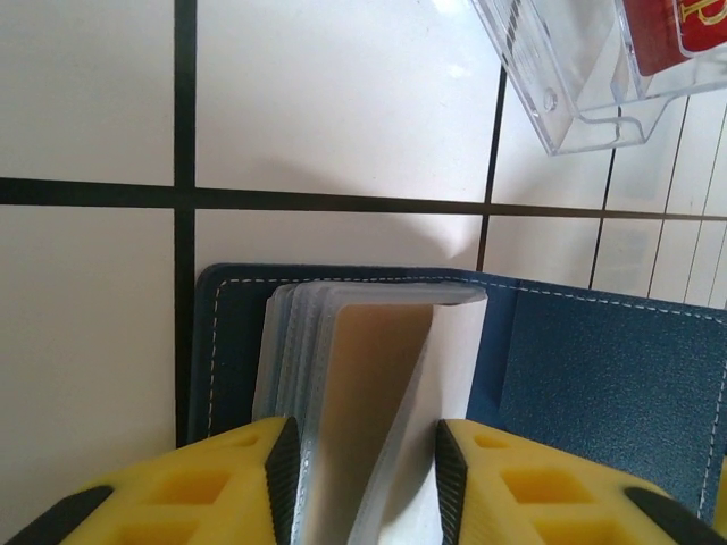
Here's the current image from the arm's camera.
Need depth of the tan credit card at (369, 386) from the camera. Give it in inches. 3.4 inches
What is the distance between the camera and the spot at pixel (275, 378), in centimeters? 9.6 centimeters
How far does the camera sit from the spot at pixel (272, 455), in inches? 2.9 inches
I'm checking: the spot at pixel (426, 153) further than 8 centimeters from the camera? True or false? true
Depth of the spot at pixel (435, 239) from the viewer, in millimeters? 134 millimeters
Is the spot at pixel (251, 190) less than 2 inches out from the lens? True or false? false
